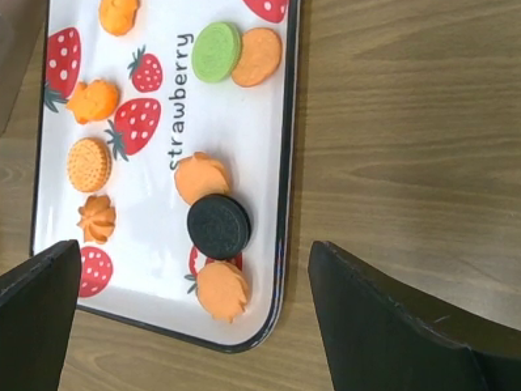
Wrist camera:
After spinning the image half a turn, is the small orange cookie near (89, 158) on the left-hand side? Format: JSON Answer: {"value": "no"}
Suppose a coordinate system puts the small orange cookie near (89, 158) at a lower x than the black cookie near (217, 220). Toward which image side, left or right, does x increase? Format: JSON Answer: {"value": "right"}
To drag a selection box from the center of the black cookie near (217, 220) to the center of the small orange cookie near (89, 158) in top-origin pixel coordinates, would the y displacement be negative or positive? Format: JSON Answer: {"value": "negative"}
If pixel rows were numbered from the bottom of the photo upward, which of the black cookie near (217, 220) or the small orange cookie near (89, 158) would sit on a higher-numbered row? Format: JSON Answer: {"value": "the small orange cookie"}
